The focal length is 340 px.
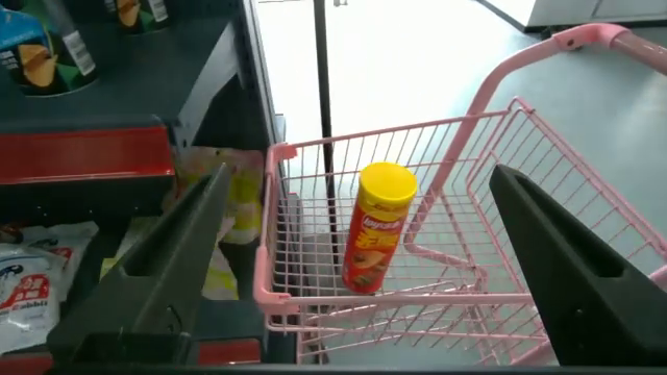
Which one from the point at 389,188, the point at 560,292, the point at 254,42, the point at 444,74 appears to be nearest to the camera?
the point at 560,292

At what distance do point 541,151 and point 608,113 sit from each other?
0.715m

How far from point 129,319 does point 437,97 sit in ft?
7.670

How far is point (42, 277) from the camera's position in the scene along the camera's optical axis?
1.965 feet

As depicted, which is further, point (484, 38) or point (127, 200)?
point (484, 38)

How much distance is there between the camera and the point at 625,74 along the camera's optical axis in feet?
7.313

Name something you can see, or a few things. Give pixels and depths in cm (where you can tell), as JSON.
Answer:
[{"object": "yellow lid", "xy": [388, 183], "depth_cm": 40.5}, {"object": "pink wire cart", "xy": [542, 125]}]

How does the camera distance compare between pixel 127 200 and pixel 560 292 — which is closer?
pixel 560 292

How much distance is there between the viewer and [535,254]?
0.093 meters

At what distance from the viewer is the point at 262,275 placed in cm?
40.8

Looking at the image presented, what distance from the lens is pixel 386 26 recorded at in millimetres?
2813

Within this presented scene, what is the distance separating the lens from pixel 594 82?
2179mm

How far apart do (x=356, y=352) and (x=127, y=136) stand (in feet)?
3.181

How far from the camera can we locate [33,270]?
0.600m

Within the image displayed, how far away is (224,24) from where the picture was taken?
475 millimetres

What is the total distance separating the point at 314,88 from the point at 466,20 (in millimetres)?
1518

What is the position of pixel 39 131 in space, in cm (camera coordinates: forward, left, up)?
(27.2, 23.7, 4.6)

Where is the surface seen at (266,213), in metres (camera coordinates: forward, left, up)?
(0.484, 0.096, -0.035)
